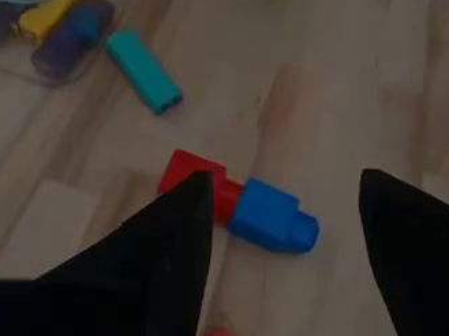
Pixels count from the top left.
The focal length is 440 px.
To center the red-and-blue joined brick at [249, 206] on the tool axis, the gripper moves 12 mm left and 99 mm down.
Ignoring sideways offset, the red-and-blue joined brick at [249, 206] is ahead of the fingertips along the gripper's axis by 154 mm.
